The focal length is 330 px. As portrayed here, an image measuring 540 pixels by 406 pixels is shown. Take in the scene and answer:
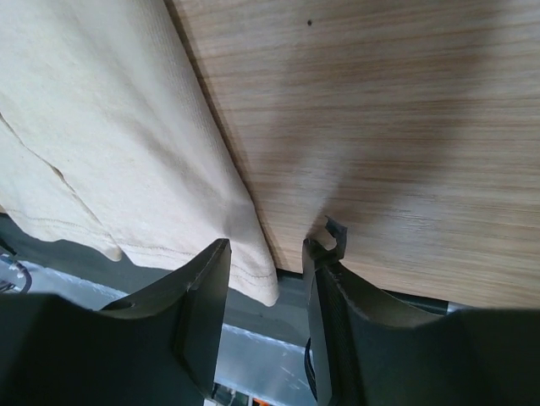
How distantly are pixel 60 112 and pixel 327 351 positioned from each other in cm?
14.2

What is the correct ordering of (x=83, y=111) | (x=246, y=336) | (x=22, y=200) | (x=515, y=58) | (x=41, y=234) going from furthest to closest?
(x=246, y=336) > (x=41, y=234) > (x=22, y=200) > (x=83, y=111) > (x=515, y=58)

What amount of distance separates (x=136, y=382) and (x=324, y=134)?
77 mm

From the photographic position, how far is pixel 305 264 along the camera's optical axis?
14.3cm

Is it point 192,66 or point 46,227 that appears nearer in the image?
point 192,66

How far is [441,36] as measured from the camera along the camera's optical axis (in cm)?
6.8

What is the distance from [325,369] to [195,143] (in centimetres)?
8.5

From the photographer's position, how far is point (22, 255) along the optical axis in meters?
0.410

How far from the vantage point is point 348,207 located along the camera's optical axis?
0.120 meters

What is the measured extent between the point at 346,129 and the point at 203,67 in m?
0.045

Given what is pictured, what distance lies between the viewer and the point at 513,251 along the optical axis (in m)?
0.106

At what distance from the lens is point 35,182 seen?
0.208 m

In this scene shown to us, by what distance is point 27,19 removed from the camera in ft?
0.352

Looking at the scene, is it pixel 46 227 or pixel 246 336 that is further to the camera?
pixel 246 336

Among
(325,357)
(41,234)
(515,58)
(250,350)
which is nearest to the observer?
(515,58)

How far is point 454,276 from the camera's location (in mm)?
129

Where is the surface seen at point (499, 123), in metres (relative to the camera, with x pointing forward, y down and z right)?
(0.077, -0.019, 0.054)

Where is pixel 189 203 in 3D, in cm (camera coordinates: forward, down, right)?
(15.2, 0.0, -3.7)

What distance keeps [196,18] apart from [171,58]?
0.050 ft

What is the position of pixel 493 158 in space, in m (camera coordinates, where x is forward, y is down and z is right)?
(0.084, -0.011, 0.057)

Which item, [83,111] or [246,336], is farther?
[246,336]

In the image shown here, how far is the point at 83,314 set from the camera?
0.134ft

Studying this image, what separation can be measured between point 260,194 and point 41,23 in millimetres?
93
